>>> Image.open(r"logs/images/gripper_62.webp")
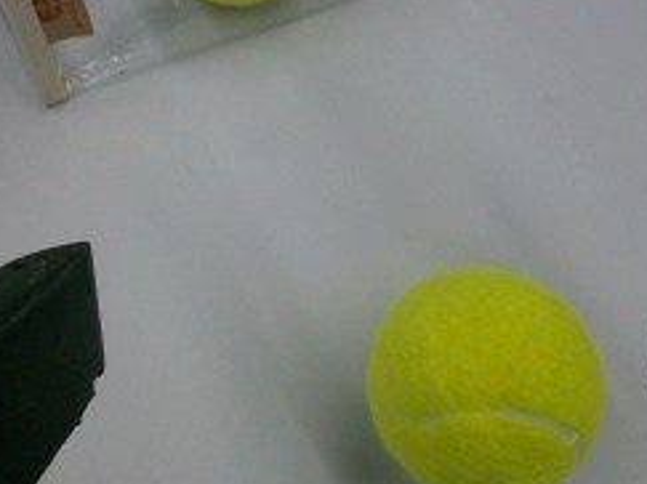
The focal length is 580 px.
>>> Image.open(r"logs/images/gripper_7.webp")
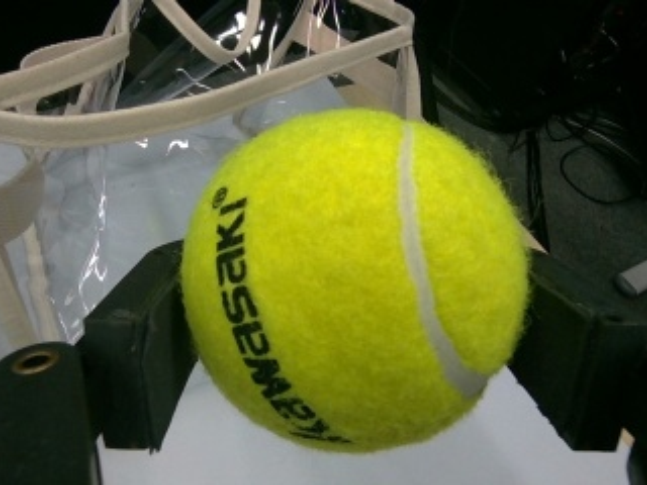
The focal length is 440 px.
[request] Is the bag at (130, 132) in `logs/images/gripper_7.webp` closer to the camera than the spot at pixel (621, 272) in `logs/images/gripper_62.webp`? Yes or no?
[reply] yes
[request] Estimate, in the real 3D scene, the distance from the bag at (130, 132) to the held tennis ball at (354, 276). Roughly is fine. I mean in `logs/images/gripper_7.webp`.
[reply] roughly 11 centimeters
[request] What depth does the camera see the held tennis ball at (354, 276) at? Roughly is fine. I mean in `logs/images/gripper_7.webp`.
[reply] roughly 6 centimeters
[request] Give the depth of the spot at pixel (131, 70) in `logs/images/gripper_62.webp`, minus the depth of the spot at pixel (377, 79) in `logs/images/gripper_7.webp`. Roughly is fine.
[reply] -9 centimeters
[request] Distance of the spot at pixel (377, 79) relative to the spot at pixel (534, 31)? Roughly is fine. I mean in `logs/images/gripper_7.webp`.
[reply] roughly 130 centimeters
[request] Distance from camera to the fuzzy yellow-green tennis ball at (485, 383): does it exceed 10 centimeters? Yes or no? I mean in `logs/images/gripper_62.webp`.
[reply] yes
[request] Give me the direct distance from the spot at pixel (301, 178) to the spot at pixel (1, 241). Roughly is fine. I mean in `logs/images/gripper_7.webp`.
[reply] roughly 16 centimeters
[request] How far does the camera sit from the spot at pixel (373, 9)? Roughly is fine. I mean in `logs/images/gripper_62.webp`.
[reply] roughly 27 centimeters
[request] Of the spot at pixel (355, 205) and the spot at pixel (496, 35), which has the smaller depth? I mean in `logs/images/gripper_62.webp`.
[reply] the spot at pixel (355, 205)
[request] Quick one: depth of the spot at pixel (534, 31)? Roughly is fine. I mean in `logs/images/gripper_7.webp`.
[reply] roughly 137 centimeters
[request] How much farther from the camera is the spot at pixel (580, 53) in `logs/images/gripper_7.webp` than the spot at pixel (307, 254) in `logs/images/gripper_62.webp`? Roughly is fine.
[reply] 137 centimeters
